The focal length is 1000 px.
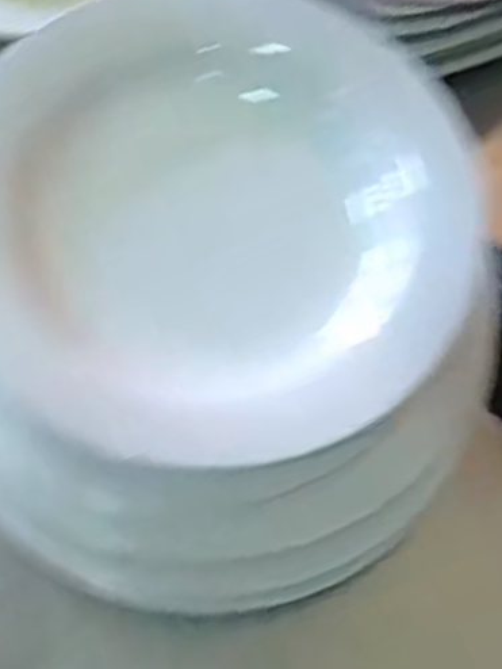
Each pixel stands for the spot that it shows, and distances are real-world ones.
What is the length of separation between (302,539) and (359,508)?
29 mm

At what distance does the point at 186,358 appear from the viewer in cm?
40.8

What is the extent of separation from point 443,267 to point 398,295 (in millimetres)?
22

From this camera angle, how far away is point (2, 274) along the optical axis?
39.5 centimetres

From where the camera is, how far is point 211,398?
0.403 m

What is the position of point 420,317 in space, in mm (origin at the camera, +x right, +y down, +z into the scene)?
(68, -7, 409)

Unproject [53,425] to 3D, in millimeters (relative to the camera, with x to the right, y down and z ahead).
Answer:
(-77, 35, 387)

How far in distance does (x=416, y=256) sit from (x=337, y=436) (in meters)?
0.081

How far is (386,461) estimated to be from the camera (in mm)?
445

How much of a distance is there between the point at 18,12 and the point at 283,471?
1.047 ft

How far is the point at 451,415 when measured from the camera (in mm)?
462

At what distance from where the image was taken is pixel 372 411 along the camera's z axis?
400 mm

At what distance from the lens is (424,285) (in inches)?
16.19

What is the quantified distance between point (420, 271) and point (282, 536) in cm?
12.8

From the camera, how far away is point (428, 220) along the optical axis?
0.416 metres

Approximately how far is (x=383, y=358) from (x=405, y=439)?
0.176ft

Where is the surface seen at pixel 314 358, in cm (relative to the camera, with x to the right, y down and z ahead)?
(2.6, 0.9, 40.9)

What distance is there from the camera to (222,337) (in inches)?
16.21
